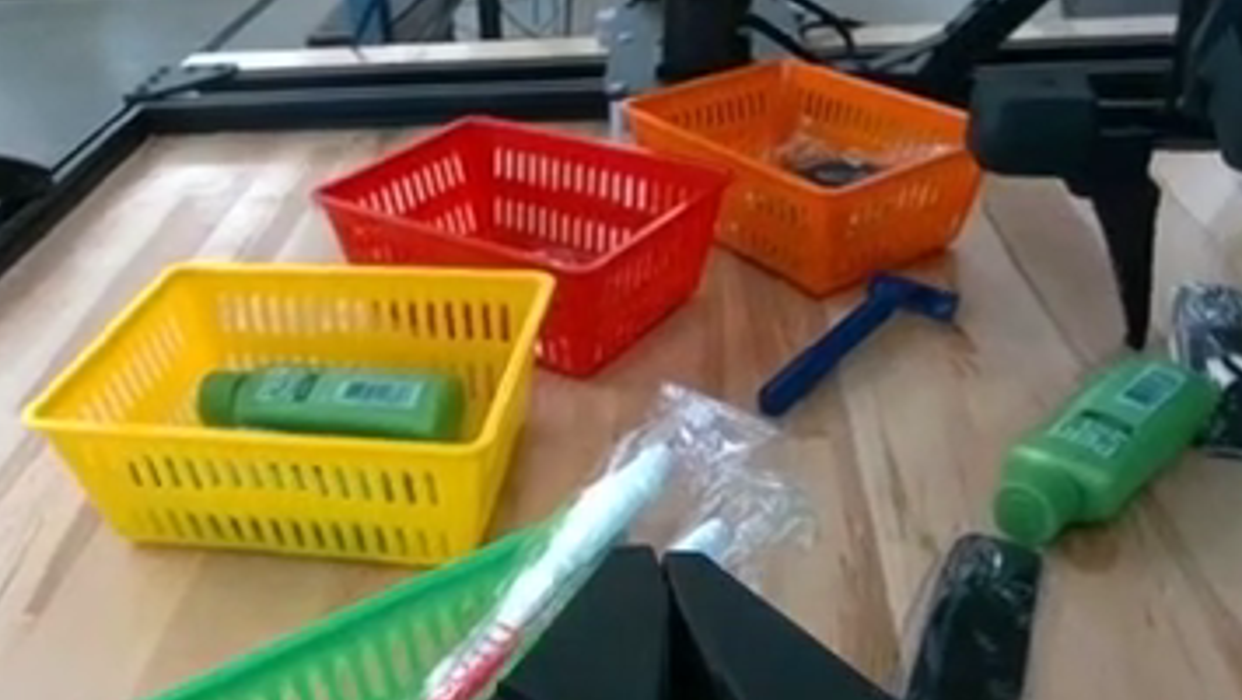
gripper aperture needed for the green bottle at 1124,428?

3.6 cm

Camera distance of the green bottle at 1124,428?

36.7 cm

